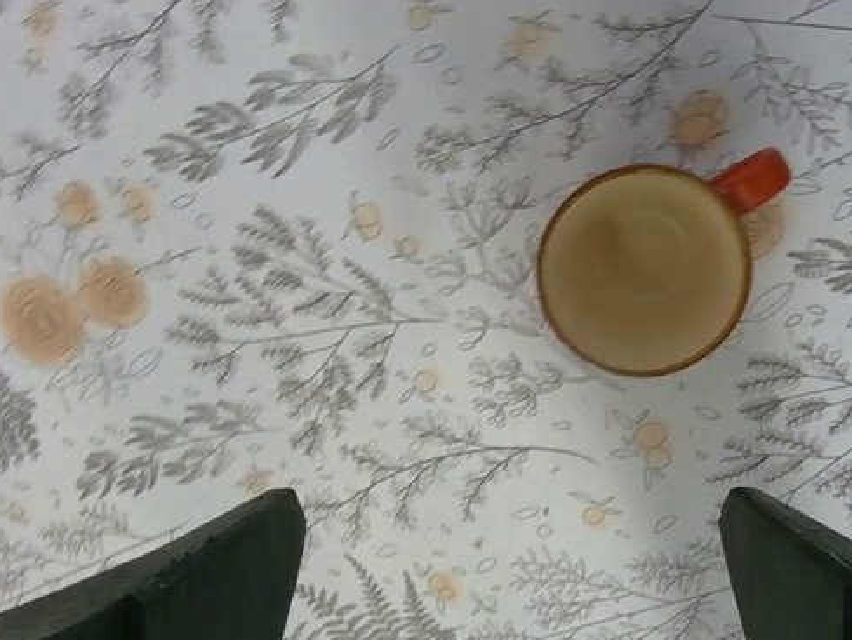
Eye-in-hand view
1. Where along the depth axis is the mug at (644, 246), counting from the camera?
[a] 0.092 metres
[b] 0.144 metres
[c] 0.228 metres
[c] 0.228 metres
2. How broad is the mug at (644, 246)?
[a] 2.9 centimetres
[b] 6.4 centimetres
[b] 6.4 centimetres
